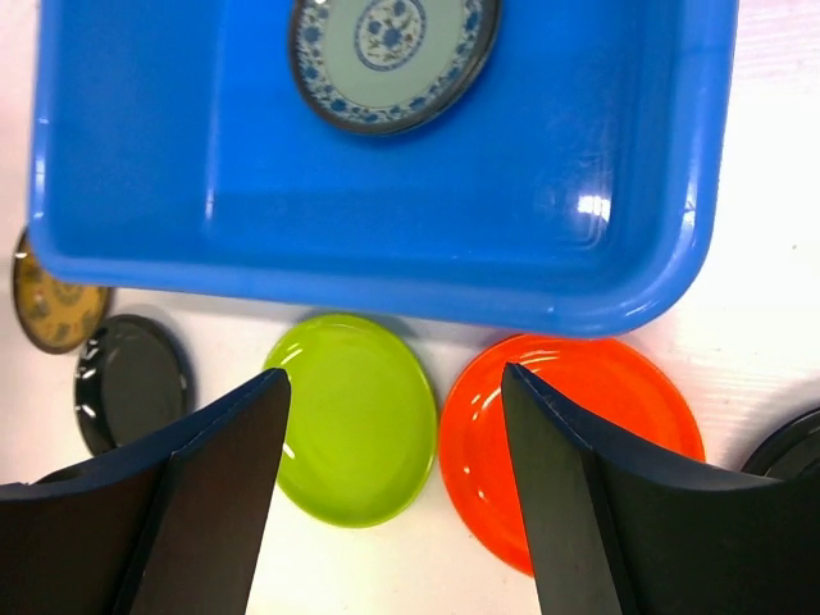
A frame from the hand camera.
How much more forward travel do the fingers need to be level with the green plate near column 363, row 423? (in mm) -> Around 90 mm.
How much reach is still needed along the approach axis to get level with the blue bin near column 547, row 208? (in mm) -> Around 166 mm.
Is the blue bin to the gripper's left or to its right? -> Right.
How far does the green plate sit to either side of the jaws? (in mm) -> 29 mm left.
